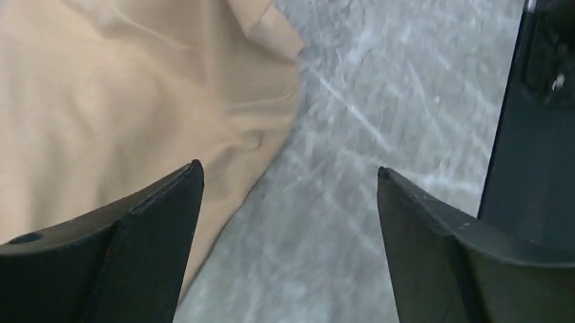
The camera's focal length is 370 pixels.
Give the horizontal offset in the image from the fingertips to the tan cloth at pixel column 149, row 60.
Answer:
Left: 14.1 cm
Quick check: fingertips to the tan cloth at pixel column 149, row 60, along the approach axis, how far?
Answer:
18.8 cm
